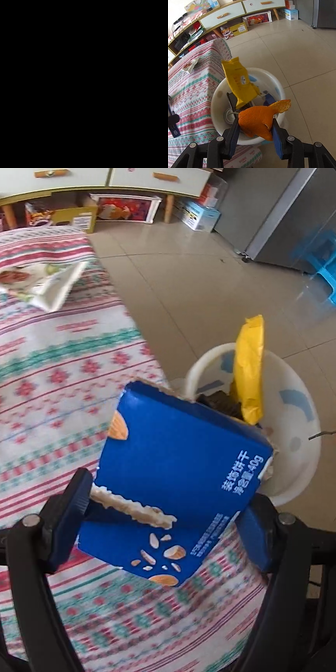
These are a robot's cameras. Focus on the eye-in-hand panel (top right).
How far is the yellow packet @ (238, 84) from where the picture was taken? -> Approx. 21.8cm.
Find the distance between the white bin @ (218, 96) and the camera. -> Approx. 24.4cm.
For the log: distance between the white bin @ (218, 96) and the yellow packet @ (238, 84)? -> Approx. 7.4cm.
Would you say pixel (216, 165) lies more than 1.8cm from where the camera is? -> Yes.
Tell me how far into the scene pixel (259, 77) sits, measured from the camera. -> Approx. 25.4cm.
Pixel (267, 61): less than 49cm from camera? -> No.
